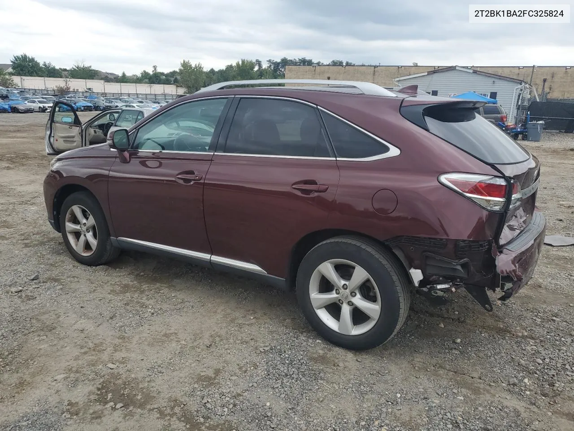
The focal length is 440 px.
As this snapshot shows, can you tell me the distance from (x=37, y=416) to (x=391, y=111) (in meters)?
2.78

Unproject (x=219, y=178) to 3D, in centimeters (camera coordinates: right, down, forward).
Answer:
(-52, -29, 339)

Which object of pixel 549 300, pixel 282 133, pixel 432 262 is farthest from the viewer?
pixel 549 300

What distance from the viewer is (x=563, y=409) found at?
2.49 meters

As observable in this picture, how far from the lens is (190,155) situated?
142 inches

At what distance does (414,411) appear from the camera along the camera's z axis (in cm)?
248

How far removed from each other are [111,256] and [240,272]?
5.55 ft

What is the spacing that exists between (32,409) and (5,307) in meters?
1.49

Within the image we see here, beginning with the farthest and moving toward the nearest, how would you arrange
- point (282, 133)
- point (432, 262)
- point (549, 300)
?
1. point (549, 300)
2. point (282, 133)
3. point (432, 262)

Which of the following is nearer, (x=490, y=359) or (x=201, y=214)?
(x=490, y=359)

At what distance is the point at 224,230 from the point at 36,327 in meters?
1.59

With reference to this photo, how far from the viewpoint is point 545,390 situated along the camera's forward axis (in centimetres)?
266

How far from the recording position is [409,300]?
9.41 ft

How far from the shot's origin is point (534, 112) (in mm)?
27938

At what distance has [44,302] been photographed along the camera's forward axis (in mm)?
3703

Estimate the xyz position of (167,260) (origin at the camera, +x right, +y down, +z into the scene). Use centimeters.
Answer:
(-129, 49, 471)

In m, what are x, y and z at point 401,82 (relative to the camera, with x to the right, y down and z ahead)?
(9.71, -11.28, 37.16)

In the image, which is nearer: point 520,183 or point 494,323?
point 520,183

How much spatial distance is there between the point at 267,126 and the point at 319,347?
168cm

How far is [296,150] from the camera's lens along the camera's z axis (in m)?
3.14

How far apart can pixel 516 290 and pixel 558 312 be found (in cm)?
126

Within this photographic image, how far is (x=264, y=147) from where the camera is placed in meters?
3.29
